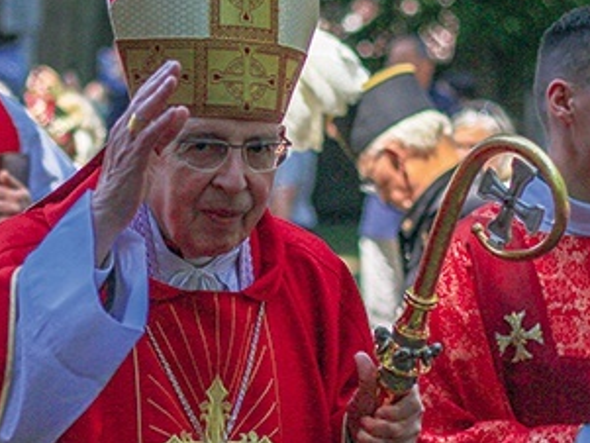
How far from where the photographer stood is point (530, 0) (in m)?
40.5

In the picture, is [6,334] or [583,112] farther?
[583,112]

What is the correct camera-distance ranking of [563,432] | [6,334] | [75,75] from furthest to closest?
1. [75,75]
2. [563,432]
3. [6,334]

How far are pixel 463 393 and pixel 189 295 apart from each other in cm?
195

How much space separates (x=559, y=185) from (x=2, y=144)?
597 cm

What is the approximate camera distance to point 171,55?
860 centimetres

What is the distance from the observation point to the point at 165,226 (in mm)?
8490

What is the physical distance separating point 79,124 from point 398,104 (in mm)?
14461

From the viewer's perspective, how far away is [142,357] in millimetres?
8503

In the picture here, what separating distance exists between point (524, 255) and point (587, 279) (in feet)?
6.37

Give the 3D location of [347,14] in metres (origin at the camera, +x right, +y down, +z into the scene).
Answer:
(0.47, -1.86, 42.41)

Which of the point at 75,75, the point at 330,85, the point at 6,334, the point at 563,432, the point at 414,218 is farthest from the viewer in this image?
the point at 75,75

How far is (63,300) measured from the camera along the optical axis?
311 inches

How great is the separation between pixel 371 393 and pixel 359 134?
9.85 metres

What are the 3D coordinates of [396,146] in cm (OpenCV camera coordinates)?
(38, -28, 1767)

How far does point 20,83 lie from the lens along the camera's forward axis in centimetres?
3044

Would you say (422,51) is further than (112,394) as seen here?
Yes

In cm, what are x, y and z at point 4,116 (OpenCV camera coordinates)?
(-88, -32, 1435)

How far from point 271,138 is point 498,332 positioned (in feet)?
6.84

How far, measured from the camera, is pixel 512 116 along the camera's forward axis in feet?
133

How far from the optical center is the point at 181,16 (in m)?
8.57

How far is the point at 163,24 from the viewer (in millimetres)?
8588

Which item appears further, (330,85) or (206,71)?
(330,85)
